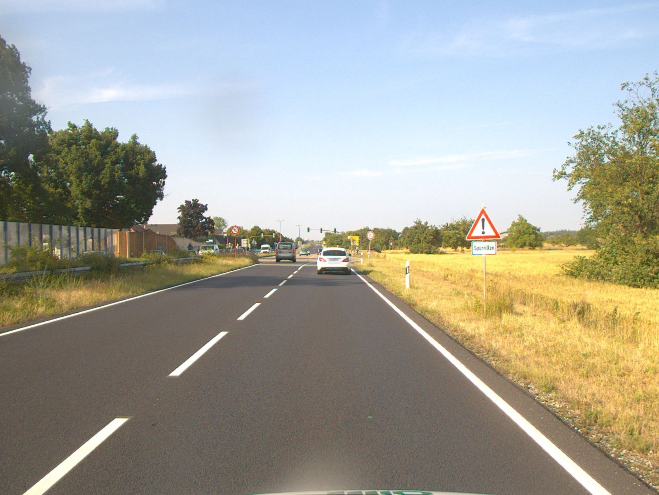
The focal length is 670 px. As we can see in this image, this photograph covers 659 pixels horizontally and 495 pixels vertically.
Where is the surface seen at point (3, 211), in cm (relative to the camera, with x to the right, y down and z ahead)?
(-2844, -302, 5872)

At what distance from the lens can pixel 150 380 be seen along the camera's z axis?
7707mm

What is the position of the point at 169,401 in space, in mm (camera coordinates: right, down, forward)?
(-1575, 1441, 6583)

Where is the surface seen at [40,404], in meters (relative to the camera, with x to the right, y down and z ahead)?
(-2.80, 1.44, 6.51)

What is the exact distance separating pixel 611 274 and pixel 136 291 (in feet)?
63.1

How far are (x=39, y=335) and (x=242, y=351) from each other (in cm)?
402

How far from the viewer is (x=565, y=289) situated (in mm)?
23518

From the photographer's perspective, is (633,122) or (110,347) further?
(633,122)

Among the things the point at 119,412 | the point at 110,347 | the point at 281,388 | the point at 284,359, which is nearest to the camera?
the point at 119,412

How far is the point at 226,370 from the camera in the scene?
8.24 m

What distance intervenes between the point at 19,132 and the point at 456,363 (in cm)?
4598

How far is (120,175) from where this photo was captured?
7173 centimetres

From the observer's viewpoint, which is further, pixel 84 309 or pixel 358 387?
pixel 84 309

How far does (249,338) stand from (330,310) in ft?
17.0

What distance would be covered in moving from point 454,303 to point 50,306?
10.4 m

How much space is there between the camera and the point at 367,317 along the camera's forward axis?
14551mm

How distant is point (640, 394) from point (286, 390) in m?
3.78

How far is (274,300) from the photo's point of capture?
18714 millimetres

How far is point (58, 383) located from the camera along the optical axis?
746cm

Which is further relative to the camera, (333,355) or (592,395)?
(333,355)

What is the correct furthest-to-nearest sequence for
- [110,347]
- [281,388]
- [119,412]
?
1. [110,347]
2. [281,388]
3. [119,412]

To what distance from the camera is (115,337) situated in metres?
11.2

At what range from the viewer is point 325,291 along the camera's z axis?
22772 mm
